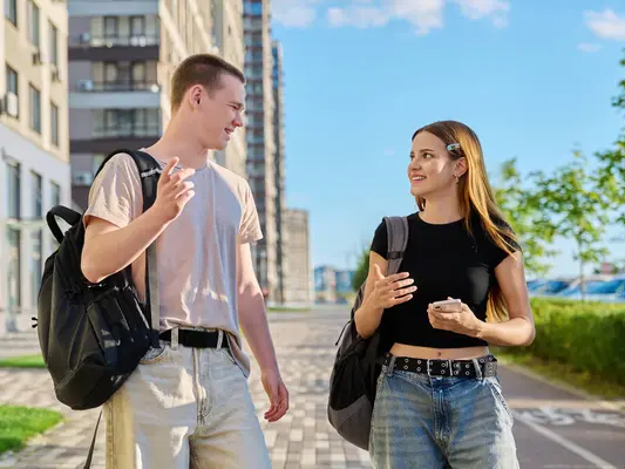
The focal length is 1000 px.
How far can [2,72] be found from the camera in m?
31.3

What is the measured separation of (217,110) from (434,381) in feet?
3.93

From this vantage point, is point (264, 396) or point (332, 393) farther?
point (264, 396)

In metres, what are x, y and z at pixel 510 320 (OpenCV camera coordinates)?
(0.71, 0.31, 3.59)

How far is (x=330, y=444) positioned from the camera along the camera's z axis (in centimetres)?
874

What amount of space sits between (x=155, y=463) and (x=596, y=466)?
18.3 ft

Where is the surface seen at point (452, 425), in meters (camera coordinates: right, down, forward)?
(0.48, 0.66, 3.47)

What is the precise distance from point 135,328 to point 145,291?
0.48ft

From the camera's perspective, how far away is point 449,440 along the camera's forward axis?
347 centimetres

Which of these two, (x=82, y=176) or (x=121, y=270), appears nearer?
(x=121, y=270)

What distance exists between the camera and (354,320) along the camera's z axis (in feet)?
12.1

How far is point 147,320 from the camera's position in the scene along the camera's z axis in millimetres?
3094

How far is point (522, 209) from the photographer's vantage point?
2845cm

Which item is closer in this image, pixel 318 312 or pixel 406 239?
pixel 406 239

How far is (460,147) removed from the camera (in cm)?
372

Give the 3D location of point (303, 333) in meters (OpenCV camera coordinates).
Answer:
(-0.29, 3.11, 31.50)

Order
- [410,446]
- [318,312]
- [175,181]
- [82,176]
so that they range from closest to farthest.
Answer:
[175,181]
[410,446]
[82,176]
[318,312]

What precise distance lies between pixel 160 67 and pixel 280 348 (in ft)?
114

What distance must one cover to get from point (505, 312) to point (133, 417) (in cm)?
150

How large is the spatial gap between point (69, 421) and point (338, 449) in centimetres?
312

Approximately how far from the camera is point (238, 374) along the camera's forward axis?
330 centimetres

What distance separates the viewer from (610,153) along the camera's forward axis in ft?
63.2

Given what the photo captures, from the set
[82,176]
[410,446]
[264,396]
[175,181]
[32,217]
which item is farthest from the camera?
[82,176]
